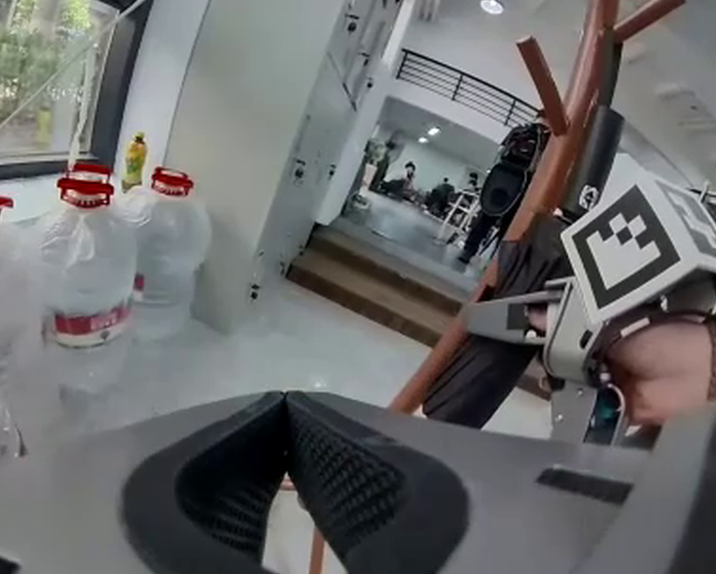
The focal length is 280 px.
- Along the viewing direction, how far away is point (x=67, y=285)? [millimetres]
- 355 millimetres
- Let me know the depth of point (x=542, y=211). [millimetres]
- 246 millimetres
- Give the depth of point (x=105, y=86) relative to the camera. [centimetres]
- 58.8 centimetres
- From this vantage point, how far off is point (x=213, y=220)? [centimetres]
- 77.8 centimetres
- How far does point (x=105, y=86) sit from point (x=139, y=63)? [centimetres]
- 16.5 centimetres
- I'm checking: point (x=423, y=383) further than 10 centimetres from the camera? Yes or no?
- yes
